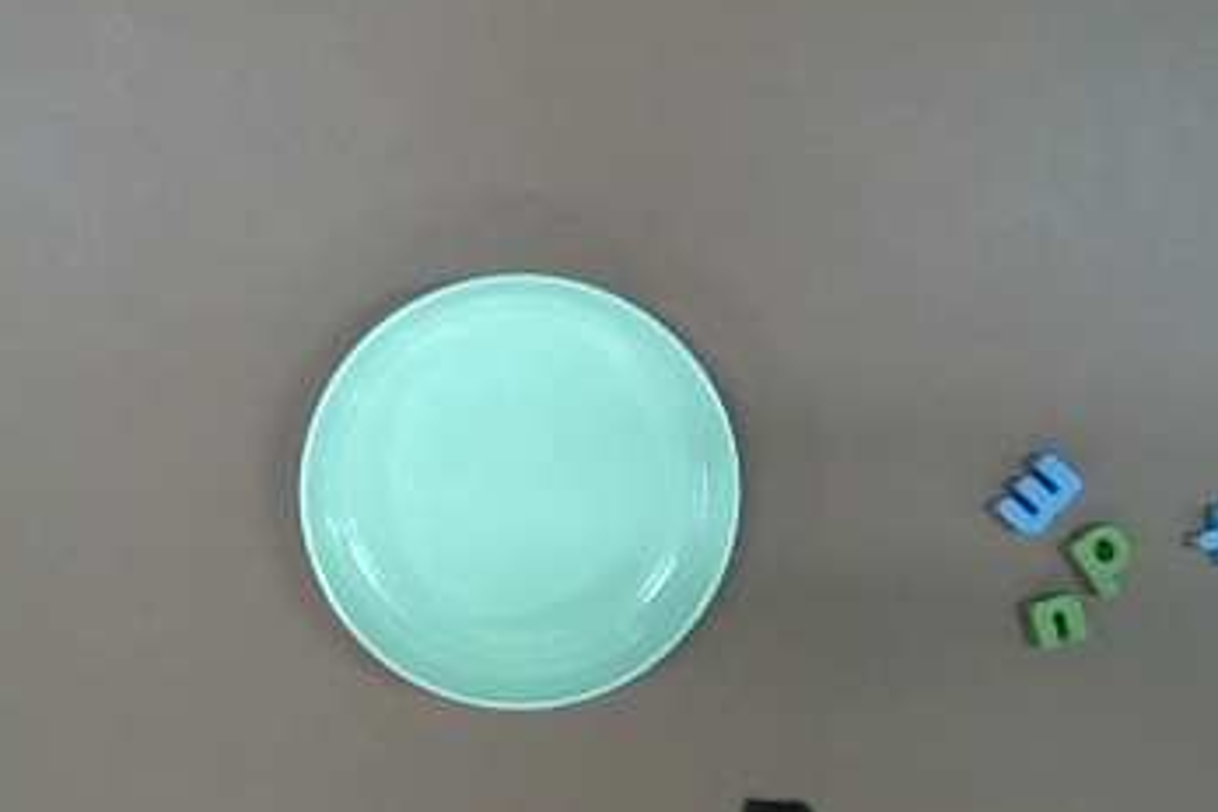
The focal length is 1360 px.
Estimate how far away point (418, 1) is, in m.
0.628
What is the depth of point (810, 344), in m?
0.639
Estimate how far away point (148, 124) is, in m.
0.632
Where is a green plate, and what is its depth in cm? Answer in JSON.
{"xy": [519, 491], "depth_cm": 63.9}
